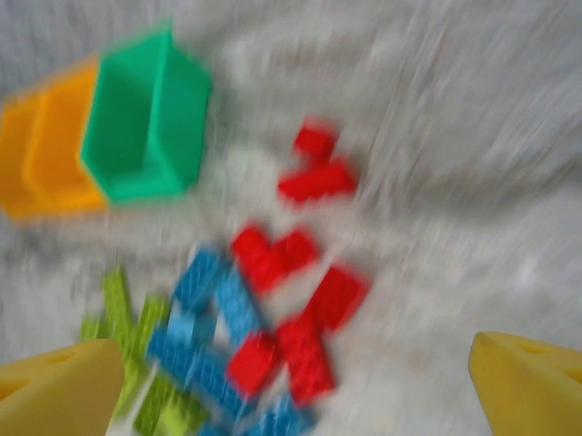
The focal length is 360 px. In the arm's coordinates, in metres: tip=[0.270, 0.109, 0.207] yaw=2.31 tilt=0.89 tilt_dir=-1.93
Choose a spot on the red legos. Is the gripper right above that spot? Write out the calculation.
Red legos: pixel (306, 318)
Going straight down, the gripper lands at: (428, 339)
Error right in the picture ≈ -0.088 m
Error up in the picture ≈ 0.018 m
Picture right, in the arm's axes = (cos(yaw), sin(yaw)) = (cos(2.31), sin(2.31)) = (-0.674, 0.739)
Picture up, in the arm's axes = (-sin(yaw), cos(yaw)) = (-0.739, -0.674)
Move = error right * picture right + error up * picture up = -0.088 * (-0.674, 0.739) + 0.018 * (-0.739, -0.674) = (0.046, -0.077) m
Goal = tip + move = (0.270, 0.109) + (0.046, -0.077) = (0.316, 0.032) m
Distance to move = sqrt(0.046^2 + (-0.077)^2) = 0.090 m
Lined up (within 0.02 m)? 0.090 >= 0.02, so no
